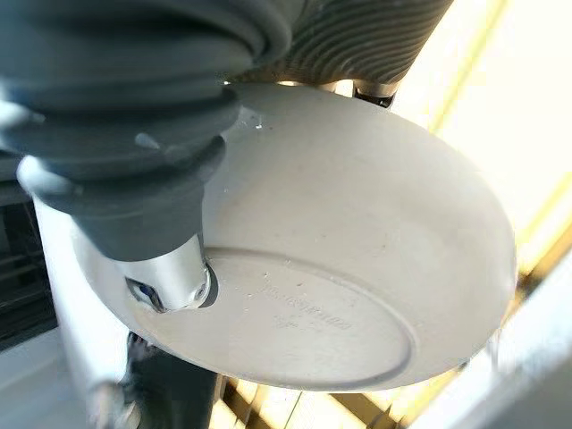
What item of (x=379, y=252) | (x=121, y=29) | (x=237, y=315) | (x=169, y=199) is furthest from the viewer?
(x=237, y=315)

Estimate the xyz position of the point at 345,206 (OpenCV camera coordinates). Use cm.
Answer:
(2.9, -0.9, 11.4)

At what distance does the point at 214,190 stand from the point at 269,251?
0.038 meters

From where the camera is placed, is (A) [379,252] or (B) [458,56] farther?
(B) [458,56]

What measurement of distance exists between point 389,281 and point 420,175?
0.041 meters

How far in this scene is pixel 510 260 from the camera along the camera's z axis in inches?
4.49

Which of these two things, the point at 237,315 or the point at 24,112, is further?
the point at 237,315

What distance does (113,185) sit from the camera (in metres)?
0.064

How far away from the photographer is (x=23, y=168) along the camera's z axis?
0.063m

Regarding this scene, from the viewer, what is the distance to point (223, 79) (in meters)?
0.063

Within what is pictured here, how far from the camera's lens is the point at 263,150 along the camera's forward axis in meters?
0.113

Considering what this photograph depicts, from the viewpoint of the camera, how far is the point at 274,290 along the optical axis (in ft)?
0.384

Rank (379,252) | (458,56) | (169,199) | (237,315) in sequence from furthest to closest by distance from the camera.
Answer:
(458,56) → (237,315) → (379,252) → (169,199)

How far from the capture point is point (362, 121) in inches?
3.84

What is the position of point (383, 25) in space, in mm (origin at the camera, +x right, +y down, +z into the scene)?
(29, -53, 74)

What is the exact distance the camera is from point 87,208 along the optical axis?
0.065 metres

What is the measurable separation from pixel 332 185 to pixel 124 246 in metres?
0.077

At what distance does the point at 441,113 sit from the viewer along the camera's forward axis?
64.8 cm

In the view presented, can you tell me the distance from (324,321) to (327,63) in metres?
0.109

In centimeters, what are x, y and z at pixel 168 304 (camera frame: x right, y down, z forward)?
(-3.7, 2.7, 9.9)

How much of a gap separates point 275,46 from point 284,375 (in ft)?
0.720

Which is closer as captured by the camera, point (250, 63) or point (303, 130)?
point (250, 63)
